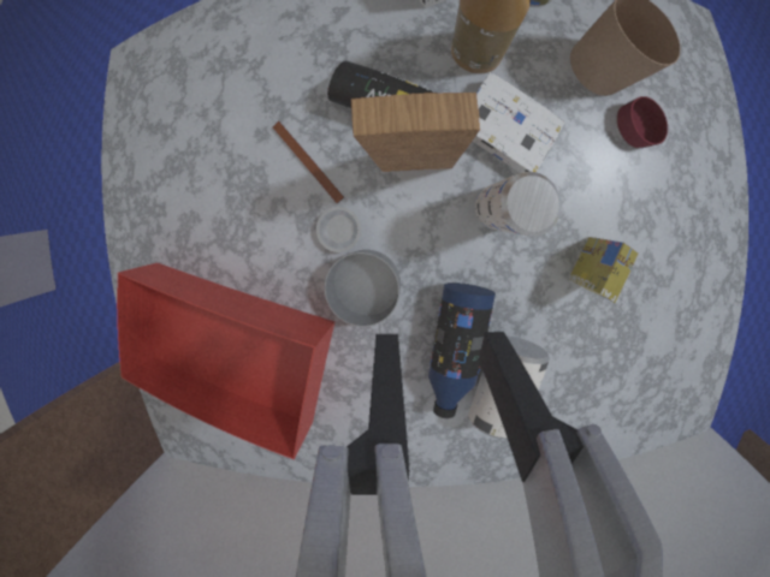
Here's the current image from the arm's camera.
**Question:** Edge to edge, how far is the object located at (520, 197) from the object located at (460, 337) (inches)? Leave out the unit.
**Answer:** 2.7

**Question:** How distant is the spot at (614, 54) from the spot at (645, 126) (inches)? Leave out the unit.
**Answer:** 5.7

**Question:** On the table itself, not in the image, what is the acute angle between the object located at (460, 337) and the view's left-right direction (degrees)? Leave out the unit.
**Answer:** 83

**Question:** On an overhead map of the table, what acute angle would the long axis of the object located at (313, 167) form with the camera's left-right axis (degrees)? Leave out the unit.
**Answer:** 50

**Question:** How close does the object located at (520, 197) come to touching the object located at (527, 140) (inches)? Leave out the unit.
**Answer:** 1.0

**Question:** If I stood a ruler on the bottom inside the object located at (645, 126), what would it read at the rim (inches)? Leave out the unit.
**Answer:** 1.3

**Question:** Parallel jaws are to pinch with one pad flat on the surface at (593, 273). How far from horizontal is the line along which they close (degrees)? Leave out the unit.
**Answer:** 0

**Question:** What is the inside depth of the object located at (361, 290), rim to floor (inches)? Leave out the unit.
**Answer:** 1.5

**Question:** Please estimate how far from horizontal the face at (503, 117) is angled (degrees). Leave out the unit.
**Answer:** 0

